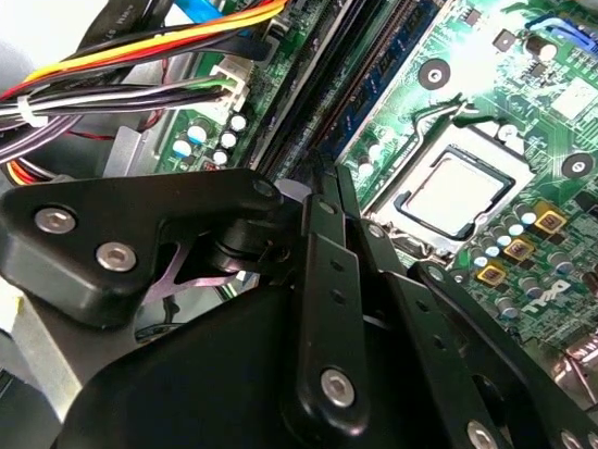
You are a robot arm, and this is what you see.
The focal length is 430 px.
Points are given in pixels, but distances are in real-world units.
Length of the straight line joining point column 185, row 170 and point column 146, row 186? 101 millimetres
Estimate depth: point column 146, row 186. 94 millimetres
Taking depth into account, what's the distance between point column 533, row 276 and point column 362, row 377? 181 millimetres
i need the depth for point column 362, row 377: 70 millimetres
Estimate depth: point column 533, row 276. 216 millimetres
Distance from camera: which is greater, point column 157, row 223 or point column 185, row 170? point column 185, row 170
